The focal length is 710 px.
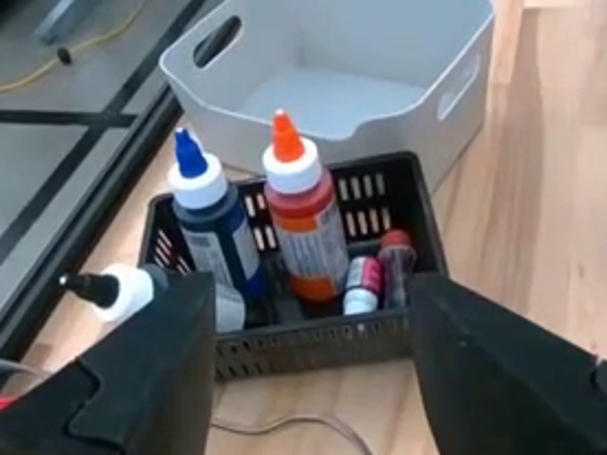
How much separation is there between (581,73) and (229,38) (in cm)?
25.8

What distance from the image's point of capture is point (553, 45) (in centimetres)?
53.6

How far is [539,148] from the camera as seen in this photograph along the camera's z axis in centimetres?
46.1

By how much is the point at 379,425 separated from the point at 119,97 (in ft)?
6.830

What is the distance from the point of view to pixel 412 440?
0.338 meters

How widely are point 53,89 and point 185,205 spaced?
7.364 feet

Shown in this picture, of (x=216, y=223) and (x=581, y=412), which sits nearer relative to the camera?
(x=581, y=412)

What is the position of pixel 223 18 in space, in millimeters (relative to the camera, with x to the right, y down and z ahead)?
(-60, -156, 519)

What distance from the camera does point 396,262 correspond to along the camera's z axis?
384 millimetres

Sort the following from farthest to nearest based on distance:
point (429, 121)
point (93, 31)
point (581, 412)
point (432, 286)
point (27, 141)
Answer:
point (93, 31)
point (27, 141)
point (429, 121)
point (432, 286)
point (581, 412)

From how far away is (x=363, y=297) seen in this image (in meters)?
0.376

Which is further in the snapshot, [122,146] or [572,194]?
[122,146]

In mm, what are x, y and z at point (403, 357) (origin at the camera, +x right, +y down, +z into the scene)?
(49, 64, 365)

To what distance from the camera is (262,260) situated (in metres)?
0.415

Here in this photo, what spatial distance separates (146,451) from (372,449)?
287 mm

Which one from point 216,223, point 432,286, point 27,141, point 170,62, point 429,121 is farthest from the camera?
point 27,141

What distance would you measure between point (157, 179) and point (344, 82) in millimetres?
162

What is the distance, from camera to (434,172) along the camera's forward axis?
438 mm

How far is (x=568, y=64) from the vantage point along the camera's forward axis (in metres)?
0.515

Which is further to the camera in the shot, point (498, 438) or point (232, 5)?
point (232, 5)

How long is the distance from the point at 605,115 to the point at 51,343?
14.85 inches

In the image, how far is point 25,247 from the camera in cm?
181.5

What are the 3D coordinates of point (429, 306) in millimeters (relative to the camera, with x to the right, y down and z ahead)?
(17, 11, 98)
